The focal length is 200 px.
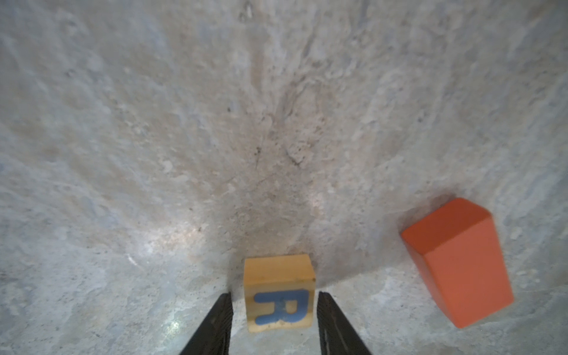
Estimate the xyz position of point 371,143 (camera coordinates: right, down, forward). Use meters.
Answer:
(0.038, -0.017, 0.077)

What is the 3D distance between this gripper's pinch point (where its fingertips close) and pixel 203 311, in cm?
3.8

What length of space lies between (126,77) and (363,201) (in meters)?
0.10

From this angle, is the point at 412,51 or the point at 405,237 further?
the point at 405,237

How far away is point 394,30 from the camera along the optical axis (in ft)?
0.21

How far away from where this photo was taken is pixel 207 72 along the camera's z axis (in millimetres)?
64

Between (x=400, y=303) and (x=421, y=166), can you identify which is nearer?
(x=421, y=166)

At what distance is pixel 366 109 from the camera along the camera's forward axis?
0.238ft

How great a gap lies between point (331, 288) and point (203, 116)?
9.6cm

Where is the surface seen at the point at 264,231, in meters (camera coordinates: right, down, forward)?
(-0.004, 0.017, 0.089)

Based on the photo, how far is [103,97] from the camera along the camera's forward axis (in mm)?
64

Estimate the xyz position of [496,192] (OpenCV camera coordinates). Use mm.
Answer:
(102, 0, 91)

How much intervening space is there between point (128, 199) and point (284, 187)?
0.201 feet

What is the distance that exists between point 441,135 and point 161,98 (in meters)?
0.10

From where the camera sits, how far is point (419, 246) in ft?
0.28

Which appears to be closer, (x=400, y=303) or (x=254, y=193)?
(x=254, y=193)

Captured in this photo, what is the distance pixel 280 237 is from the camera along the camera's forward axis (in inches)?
3.56

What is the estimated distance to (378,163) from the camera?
81 millimetres

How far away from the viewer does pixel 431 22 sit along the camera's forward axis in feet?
0.21

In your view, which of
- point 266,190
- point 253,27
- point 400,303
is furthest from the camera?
point 400,303

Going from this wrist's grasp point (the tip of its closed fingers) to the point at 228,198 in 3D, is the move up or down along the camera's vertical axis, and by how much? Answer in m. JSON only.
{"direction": "up", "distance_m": 0.048}

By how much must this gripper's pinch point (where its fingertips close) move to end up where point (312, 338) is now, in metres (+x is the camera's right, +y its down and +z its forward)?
(0.024, 0.031, 0.025)

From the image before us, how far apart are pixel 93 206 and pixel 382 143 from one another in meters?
0.12

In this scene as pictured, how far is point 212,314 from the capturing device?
79 millimetres

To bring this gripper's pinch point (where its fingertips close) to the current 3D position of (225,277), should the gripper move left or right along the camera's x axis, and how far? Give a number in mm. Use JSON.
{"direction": "left", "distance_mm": 22}

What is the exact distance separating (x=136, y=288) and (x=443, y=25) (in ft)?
0.51

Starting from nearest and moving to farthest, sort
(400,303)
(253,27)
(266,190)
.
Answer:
(253,27) < (266,190) < (400,303)
